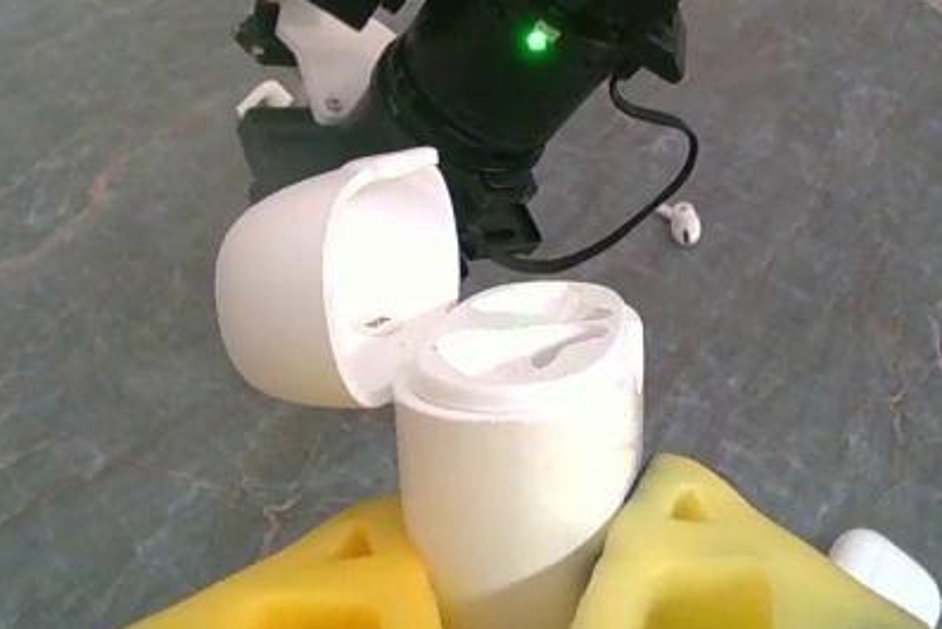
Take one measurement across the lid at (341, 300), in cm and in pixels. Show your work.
True size ~ 2.0 cm
Opposite edges: (320, 177), (359, 404)
Size in pixels = sqrt((359 - 320)**2 + (404 - 177)**2) = 230 px
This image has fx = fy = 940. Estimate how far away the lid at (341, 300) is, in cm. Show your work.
Depth = focal length * true size / size in pixels = 940 * 2.0 / 230 = 8.2 cm
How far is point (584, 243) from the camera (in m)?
0.48
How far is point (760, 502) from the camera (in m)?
0.39
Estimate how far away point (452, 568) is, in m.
0.07
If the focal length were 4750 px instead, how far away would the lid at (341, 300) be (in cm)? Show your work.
Depth = focal length * true size / size in pixels = 4750 * 2.0 / 230 = 41.3 cm
